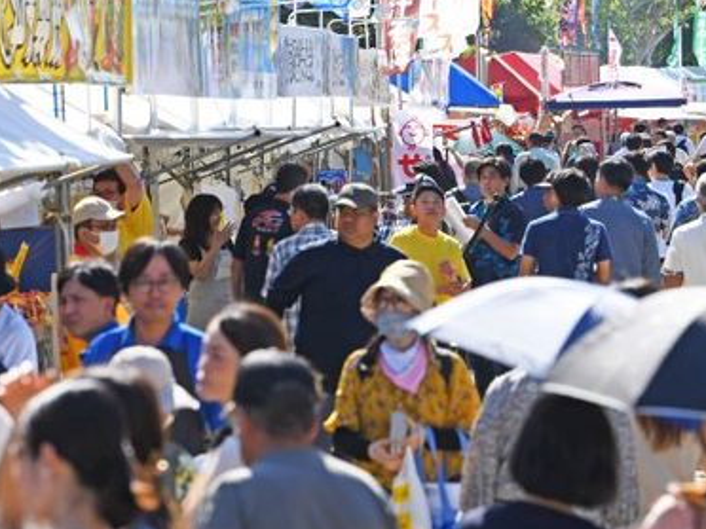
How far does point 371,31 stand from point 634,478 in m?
29.2

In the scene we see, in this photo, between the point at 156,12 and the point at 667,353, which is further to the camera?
the point at 156,12

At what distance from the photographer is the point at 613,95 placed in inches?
1889

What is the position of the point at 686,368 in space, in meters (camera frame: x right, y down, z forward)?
(0.65, 0.20, 5.07)

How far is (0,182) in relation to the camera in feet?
40.6

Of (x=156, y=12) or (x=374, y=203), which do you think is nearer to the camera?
(x=374, y=203)

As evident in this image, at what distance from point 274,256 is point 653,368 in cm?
707

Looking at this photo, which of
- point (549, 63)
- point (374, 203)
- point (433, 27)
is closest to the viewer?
point (374, 203)

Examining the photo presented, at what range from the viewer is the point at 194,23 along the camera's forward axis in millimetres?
19353

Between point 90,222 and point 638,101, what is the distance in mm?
35090

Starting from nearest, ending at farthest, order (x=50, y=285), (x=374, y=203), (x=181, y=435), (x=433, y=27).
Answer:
(x=181, y=435), (x=374, y=203), (x=50, y=285), (x=433, y=27)

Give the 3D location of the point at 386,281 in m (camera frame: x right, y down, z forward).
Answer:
(0.11, 0.06, 8.39)

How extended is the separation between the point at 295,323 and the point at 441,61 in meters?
32.3

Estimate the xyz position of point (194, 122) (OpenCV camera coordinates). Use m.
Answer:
(-1.18, -1.06, 19.40)

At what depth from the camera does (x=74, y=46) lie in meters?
15.5

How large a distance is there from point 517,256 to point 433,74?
1072 inches

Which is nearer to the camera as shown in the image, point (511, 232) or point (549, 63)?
point (511, 232)

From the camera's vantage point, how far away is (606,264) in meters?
14.3

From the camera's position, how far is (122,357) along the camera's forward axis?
727 cm

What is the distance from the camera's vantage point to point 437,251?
44.5 feet

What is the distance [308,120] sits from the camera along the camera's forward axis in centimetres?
2542

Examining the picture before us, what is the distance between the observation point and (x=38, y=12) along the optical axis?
1490cm

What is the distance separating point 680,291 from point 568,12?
231ft
